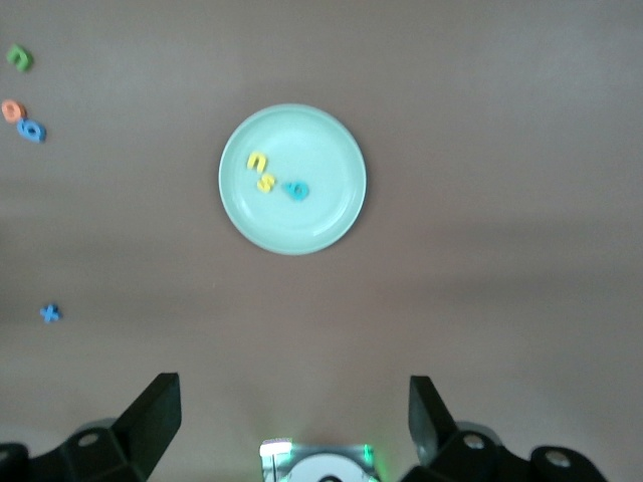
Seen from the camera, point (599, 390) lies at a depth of twenty-four inches.
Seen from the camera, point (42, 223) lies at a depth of twenty-three inches.
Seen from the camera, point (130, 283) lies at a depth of twenty-four inches.
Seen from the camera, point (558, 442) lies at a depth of twenty-five inches.
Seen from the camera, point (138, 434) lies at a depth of five inches.
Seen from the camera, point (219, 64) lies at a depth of twenty inches.
